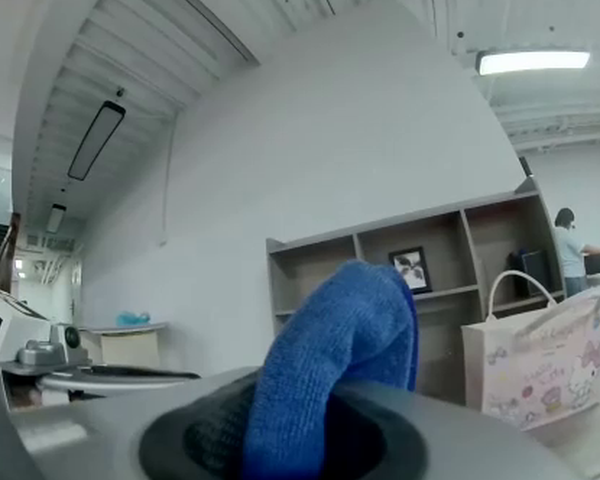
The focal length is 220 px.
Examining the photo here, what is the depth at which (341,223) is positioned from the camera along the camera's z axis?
85.9 centimetres

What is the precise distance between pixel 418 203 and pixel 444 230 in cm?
14.3

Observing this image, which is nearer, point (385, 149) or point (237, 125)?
point (385, 149)

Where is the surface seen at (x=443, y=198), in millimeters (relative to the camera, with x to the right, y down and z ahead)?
(510, -155, 707)

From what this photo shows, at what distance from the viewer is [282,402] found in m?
0.062

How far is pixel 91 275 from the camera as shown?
2.256m

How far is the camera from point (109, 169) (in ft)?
7.151

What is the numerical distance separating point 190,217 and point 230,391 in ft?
4.755

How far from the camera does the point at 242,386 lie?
77mm

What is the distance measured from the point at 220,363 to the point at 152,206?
1420 mm

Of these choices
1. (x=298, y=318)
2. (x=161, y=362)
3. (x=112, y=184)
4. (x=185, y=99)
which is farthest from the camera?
(x=112, y=184)

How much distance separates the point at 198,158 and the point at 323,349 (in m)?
1.664

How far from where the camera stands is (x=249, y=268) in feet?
3.345

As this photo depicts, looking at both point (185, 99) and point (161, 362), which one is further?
point (185, 99)

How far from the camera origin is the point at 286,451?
0.187 feet

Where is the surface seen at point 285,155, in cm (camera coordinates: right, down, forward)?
(-7.0, -42.6, 106.6)

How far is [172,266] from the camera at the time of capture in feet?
4.331

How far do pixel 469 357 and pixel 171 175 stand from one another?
6.631ft

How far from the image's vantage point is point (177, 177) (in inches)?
59.85

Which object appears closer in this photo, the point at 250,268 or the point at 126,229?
the point at 250,268

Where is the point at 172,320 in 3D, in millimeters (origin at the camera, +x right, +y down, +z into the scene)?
(-827, 509, 1222)

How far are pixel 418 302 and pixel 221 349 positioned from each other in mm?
939

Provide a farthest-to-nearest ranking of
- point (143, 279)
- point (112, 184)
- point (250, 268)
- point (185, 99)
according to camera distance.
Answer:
point (112, 184) → point (185, 99) → point (143, 279) → point (250, 268)
